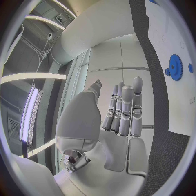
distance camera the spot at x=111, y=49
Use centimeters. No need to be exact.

120 cm.

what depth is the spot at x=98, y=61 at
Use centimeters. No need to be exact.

133 cm.

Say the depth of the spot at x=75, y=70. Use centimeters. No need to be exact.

200 cm.

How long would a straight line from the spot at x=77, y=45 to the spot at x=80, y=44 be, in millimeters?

88 mm.

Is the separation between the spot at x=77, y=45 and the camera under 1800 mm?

Yes.

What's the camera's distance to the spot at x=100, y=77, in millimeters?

1224 mm.

